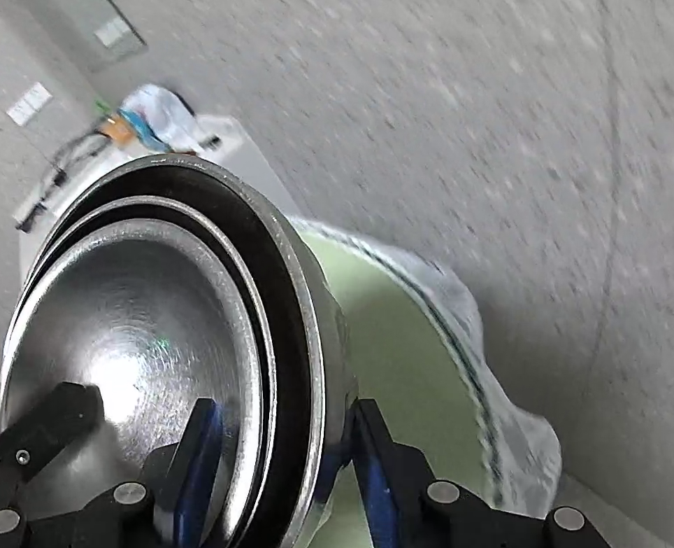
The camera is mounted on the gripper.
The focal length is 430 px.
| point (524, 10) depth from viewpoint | 23 cm. |
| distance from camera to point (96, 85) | 130 cm. |
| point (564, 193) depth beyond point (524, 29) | 10 cm. |
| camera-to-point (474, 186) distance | 44 cm. |
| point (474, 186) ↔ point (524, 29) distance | 21 cm. |
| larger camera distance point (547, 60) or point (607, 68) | Point (547, 60). |
